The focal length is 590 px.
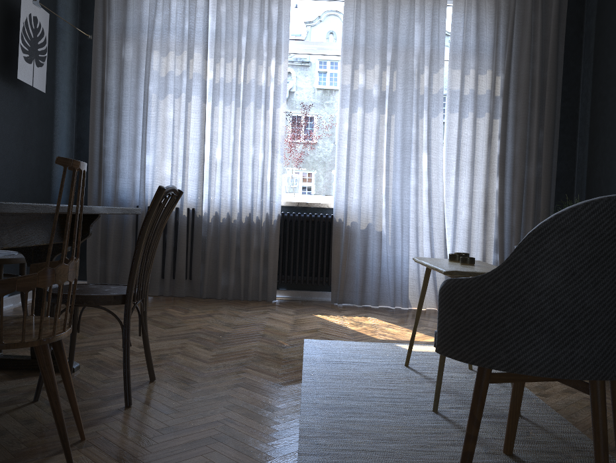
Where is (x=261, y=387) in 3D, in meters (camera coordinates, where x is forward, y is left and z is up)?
(2.46, 0.20, -0.65)

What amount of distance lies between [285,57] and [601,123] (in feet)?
8.44

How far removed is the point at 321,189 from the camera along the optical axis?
524 centimetres

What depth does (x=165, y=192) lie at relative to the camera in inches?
86.4

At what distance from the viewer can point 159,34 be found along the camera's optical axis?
15.9 feet

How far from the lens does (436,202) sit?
4.78 m

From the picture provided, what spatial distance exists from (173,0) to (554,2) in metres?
3.12

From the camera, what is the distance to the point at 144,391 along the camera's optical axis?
2330 mm

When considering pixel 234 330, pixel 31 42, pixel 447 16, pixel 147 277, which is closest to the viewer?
pixel 147 277

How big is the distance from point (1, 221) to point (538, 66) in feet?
13.9

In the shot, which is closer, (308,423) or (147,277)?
(308,423)

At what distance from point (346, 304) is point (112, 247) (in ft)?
6.53

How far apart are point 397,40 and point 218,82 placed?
1.50 meters

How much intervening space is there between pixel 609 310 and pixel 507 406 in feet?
3.41

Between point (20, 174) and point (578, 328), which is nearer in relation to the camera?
point (578, 328)

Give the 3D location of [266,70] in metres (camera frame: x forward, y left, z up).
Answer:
(4.79, 0.34, 1.31)

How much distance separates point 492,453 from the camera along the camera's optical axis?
1845mm

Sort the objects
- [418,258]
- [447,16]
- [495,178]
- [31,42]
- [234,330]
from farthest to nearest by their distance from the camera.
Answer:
[447,16], [495,178], [31,42], [234,330], [418,258]

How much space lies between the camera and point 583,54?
4.97 m

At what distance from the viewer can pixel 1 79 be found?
12.6 ft

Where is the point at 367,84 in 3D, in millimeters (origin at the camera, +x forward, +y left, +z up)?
(4786, -489, 1196)

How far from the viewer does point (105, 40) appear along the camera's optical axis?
15.8ft

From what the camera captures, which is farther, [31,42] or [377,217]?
[377,217]
